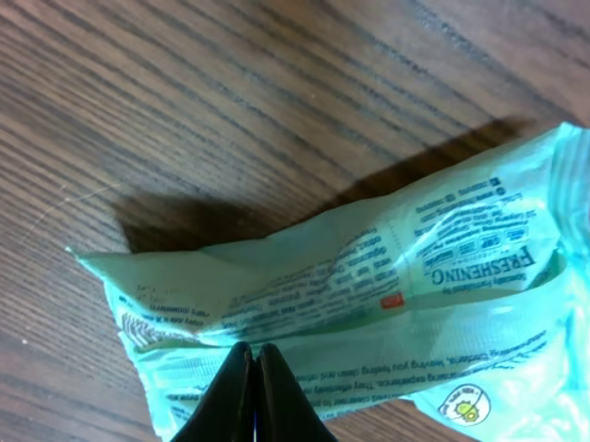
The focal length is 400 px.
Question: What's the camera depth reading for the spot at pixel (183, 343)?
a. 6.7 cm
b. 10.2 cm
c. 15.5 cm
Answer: b.

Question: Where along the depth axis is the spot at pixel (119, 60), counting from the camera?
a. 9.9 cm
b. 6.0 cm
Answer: a.

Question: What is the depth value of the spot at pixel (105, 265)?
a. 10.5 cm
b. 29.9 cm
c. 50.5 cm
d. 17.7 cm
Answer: a.

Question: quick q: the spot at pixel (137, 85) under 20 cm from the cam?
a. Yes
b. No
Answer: a.

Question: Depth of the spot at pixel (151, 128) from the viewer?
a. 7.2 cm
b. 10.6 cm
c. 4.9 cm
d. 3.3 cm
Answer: b.

